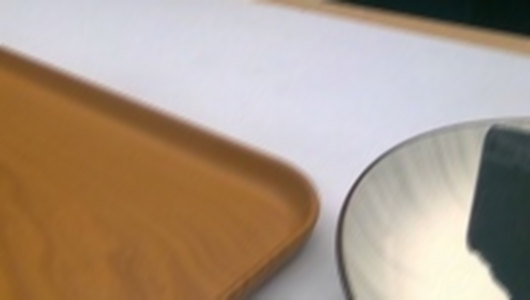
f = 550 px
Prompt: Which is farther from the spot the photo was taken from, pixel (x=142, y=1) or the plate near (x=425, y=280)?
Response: pixel (x=142, y=1)

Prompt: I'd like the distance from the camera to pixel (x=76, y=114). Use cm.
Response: 29

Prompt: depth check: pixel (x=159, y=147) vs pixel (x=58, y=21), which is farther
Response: pixel (x=58, y=21)

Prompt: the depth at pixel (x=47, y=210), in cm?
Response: 22

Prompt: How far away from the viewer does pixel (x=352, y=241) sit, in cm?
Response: 17

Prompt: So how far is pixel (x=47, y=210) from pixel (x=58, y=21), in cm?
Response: 28

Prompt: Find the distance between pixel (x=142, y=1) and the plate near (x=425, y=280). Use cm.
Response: 39

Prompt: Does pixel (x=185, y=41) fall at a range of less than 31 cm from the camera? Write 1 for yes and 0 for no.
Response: 0

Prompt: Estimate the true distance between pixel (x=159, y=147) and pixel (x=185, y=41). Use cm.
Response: 16

